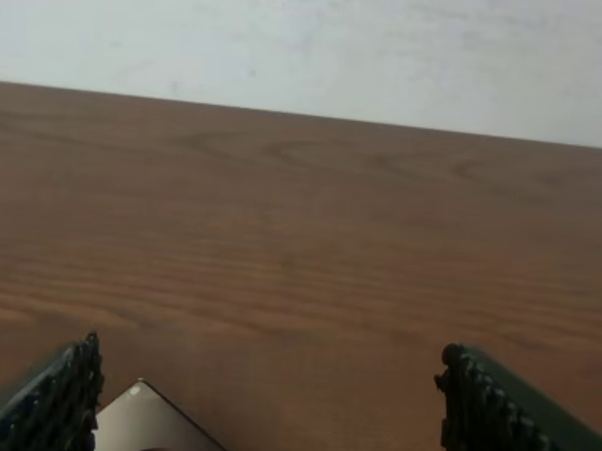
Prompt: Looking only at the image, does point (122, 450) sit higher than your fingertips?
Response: No.

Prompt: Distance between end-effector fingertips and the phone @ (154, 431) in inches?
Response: 7.2 inches.

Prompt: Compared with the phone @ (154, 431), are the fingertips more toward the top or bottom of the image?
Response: Top.

